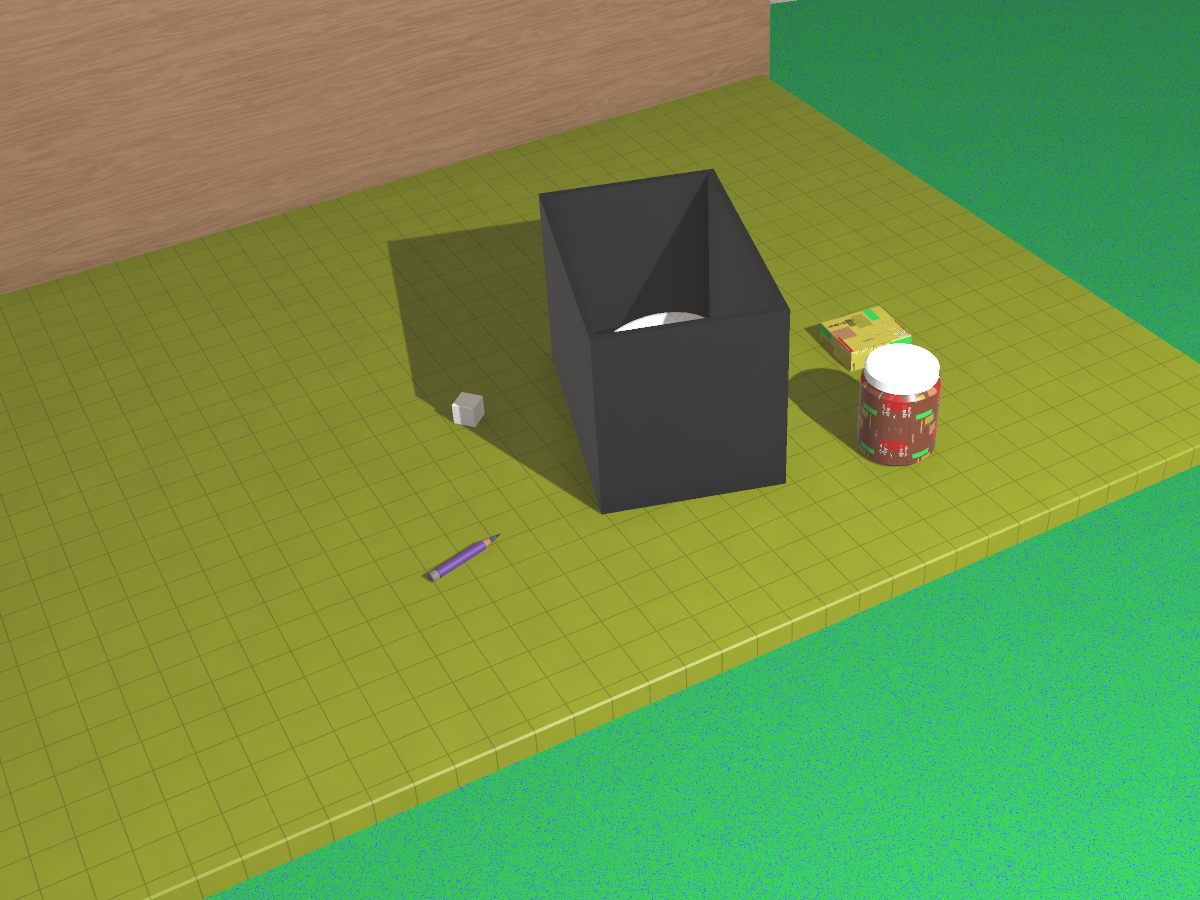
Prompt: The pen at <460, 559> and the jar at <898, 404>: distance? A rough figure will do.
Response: 0.5 m

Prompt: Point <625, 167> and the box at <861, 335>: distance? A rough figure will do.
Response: 0.6 m

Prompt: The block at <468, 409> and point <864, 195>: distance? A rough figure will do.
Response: 0.7 m

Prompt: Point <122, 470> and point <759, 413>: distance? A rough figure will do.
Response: 0.7 m

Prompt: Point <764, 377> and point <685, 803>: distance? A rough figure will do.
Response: 0.9 m

